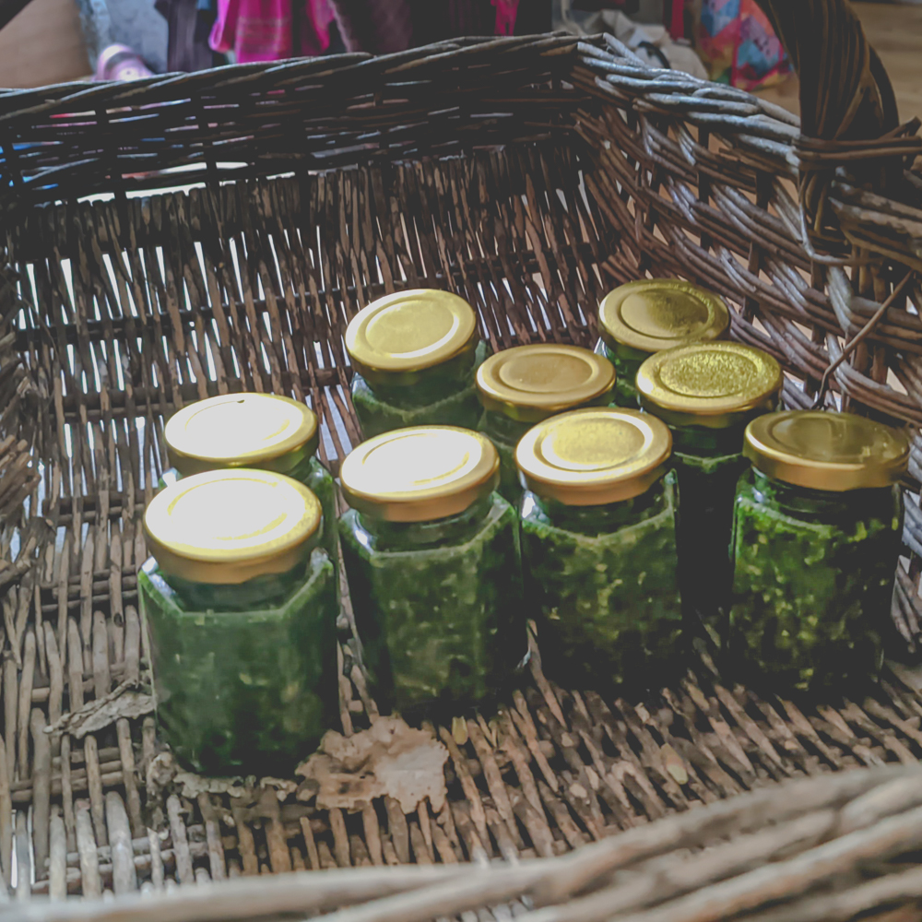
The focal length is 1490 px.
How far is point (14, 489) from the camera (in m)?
0.579
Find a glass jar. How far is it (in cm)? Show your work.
Location: (706, 455)
Edge pixels: (703, 635), (712, 342)
Apparent span = √((712 - 703)² + (635 - 342)²) = 293 px
Actual span ≈ 9.9 cm
Depth = focal length · actual span / apparent span = 1490 · 9.9 / 293 = 50.3 cm
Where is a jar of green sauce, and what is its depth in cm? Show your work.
Location: (241, 621)
Edge pixels: (230, 472), (252, 774)
Apparent span = √((252 - 230)² + (774 - 472)²) = 303 px
Actual span ≈ 9.2 cm
Depth = focal length · actual span / apparent span = 1490 · 9.2 / 303 = 45.2 cm
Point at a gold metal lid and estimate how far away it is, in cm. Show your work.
Location: (230, 526)
Edge pixels: (146, 533), (321, 514)
Apparent span = √((321 - 146)² + (533 - 514)²) = 176 px
Actual span ≈ 5.3 cm
Depth = focal length · actual span / apparent span = 1490 · 5.3 / 176 = 44.9 cm
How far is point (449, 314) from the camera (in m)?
0.549
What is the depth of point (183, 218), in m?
0.670
